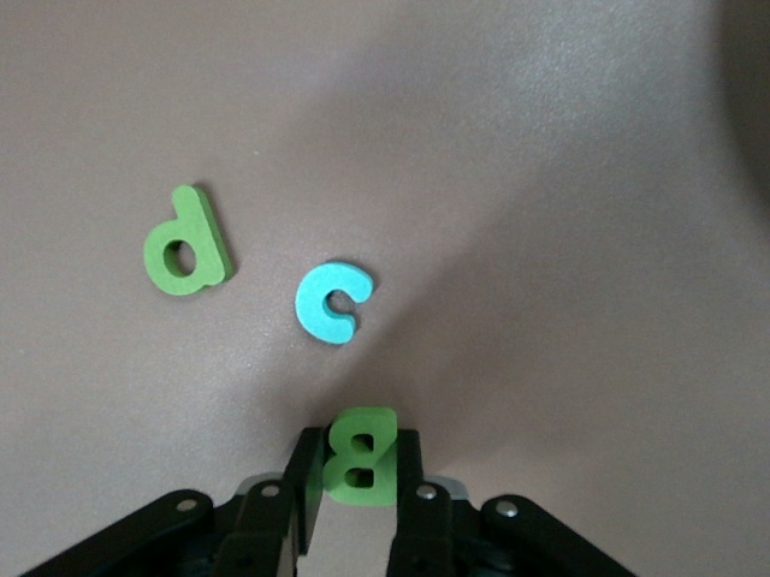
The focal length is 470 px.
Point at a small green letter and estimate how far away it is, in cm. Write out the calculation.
Pixel: (194, 227)
Edges: (144, 254), (218, 228)
Span in the image = √((218 − 144)² + (254 − 228)²) = 78 px
Actual span ≈ 2.5 cm
Distance from the camera = focal length × actual span / span in the image = 470 × 2.5 / 78 = 15.1 cm
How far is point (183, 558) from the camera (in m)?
0.105
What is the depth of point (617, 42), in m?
0.141
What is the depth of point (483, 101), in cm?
14.4
